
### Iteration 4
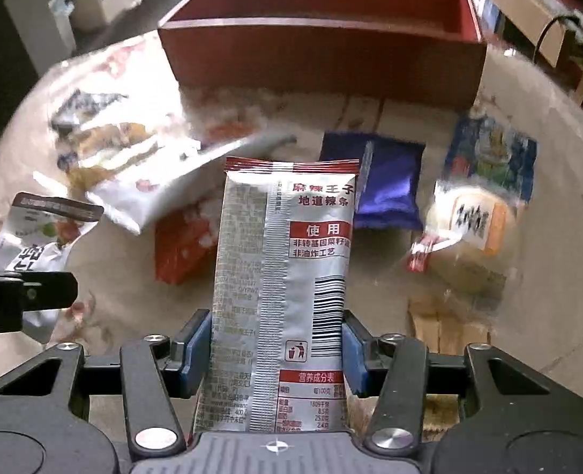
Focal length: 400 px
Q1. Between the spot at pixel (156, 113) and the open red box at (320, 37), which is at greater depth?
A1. The spot at pixel (156, 113)

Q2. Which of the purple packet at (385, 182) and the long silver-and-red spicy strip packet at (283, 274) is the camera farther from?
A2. The purple packet

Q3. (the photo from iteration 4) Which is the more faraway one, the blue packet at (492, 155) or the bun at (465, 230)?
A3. The blue packet


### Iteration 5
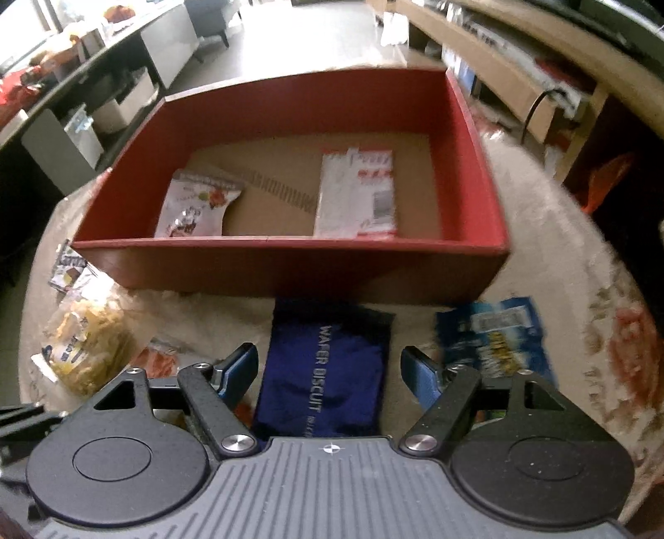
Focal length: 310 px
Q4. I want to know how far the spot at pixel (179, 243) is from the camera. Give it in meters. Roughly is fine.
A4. 0.15 m

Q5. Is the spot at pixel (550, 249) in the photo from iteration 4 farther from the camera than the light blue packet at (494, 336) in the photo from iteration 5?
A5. Yes


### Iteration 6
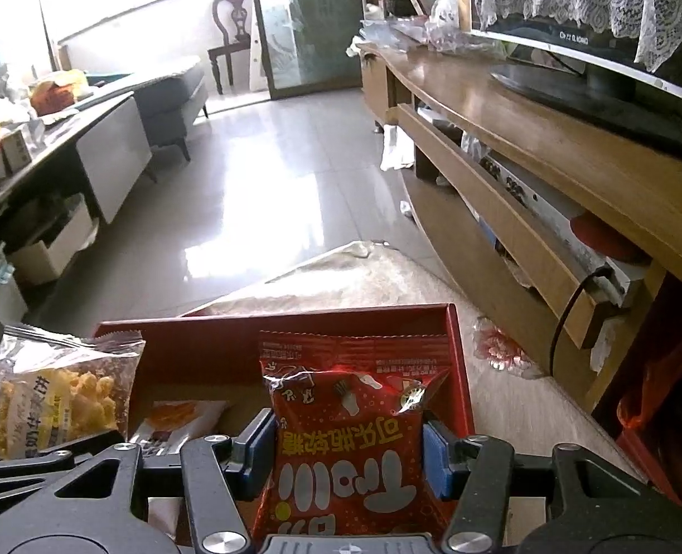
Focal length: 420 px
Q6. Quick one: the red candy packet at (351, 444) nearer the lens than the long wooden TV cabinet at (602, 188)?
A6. Yes

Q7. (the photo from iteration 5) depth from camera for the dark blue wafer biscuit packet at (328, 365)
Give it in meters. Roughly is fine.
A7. 0.16 m

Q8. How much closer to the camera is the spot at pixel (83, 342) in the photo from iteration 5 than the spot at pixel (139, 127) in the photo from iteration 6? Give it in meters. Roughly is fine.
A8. 1.17 m

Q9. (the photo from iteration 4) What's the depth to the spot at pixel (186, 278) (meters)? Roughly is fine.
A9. 0.22 m

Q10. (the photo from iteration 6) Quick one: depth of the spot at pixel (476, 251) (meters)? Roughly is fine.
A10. 0.68 m

